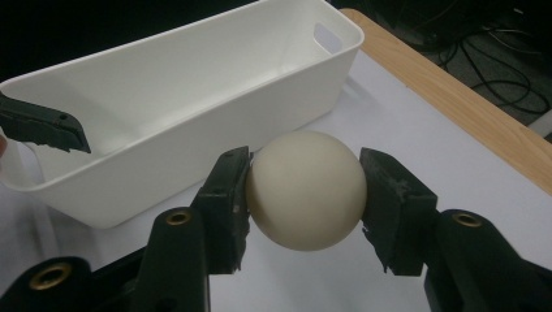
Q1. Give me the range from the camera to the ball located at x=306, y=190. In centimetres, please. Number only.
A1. 8

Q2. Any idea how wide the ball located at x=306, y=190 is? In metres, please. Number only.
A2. 0.04

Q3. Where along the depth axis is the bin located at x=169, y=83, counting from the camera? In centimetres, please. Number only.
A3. 27

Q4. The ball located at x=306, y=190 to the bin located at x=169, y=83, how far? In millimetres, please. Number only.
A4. 235

